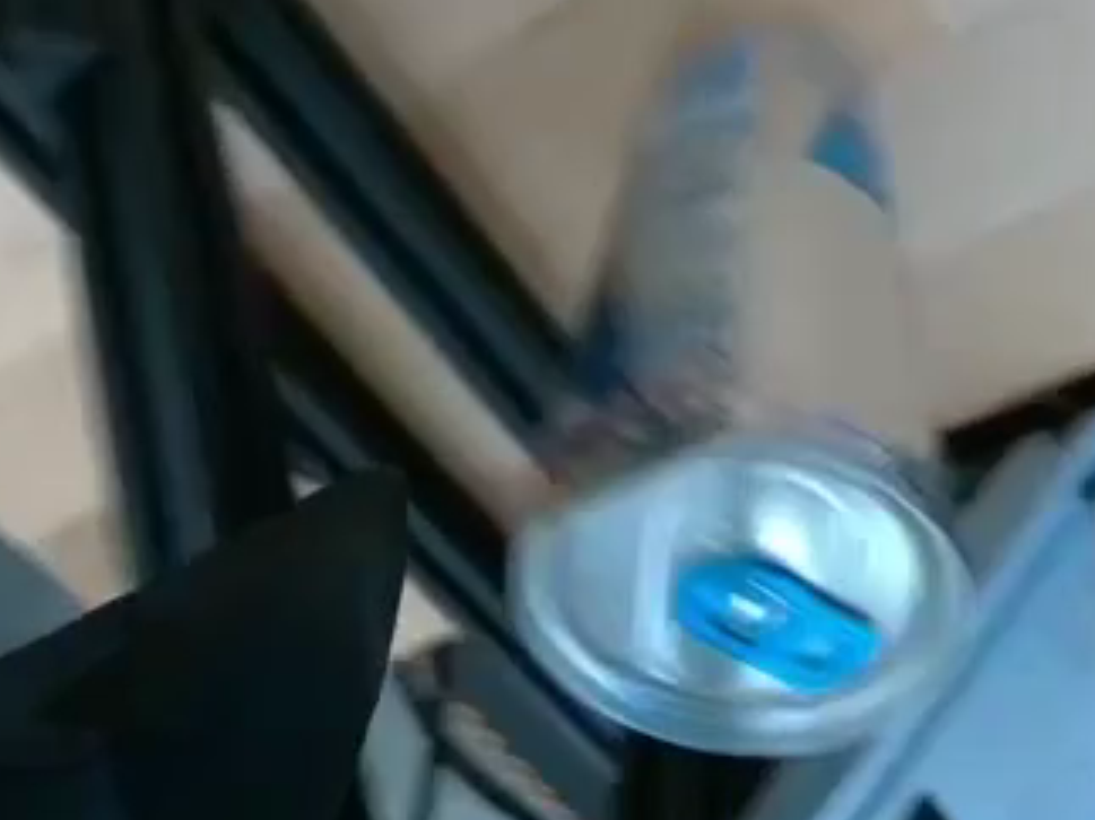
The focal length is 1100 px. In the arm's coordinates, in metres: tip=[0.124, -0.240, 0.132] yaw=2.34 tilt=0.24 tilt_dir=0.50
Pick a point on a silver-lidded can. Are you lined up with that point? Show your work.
Silver-lidded can: pixel (733, 584)
Going straight down, the gripper lands at: (729, 169)
Gap right in the picture ≈ 0.001 m
Gap up in the picture ≈ -0.028 m
Picture right, in the arm's axes = (cos(yaw), sin(yaw)) = (cos(2.34), sin(2.34)) = (-0.696, 0.718)
Picture up, in the arm's axes = (-sin(yaw), cos(yaw)) = (-0.718, -0.696)
Move = gap right * picture right + gap up * picture up = 0.001 * (-0.696, 0.718) + (-0.028) * (-0.718, -0.696) = (0.019, 0.020) m
Target = tip + move = (0.124, -0.240) + (0.019, 0.020) = (0.143, -0.220) m
Length of the move = sqrt(0.019^2 + 0.020^2) = 0.028 m
Lined up (within 0.02 m)? 0.028 >= 0.02, so no
